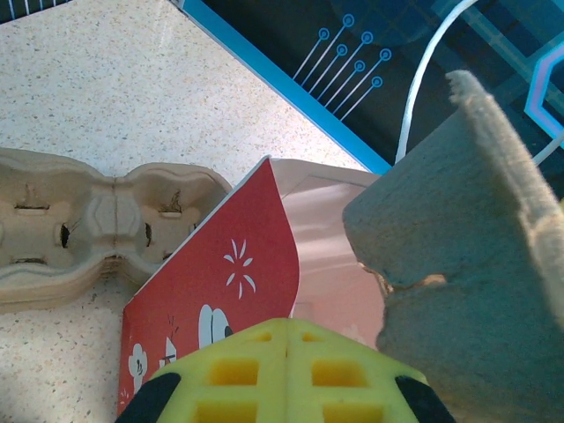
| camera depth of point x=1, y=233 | 0.25 m |
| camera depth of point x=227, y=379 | 0.07 m |
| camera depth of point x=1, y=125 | 0.34 m |
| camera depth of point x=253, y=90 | 0.53 m |
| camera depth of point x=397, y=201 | 0.08 m |
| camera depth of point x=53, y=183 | 0.26 m |
